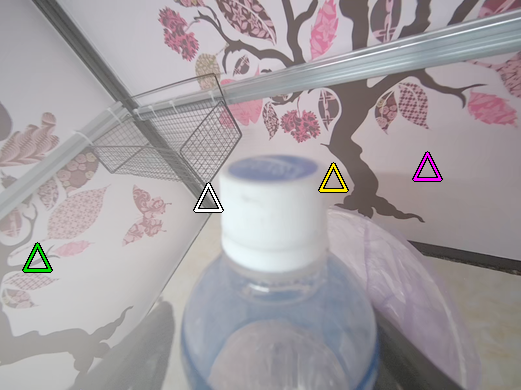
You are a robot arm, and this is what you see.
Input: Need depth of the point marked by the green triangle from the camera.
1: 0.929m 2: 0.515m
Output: 2
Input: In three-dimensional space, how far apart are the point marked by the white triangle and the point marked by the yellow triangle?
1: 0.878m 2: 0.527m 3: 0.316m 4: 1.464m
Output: 2
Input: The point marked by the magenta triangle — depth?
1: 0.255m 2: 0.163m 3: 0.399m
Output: 3
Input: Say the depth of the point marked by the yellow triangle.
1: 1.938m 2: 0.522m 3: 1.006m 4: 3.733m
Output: 2
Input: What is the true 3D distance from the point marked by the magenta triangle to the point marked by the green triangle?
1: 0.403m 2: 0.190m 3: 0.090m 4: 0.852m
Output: 4
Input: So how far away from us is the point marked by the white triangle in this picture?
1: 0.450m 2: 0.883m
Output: 2
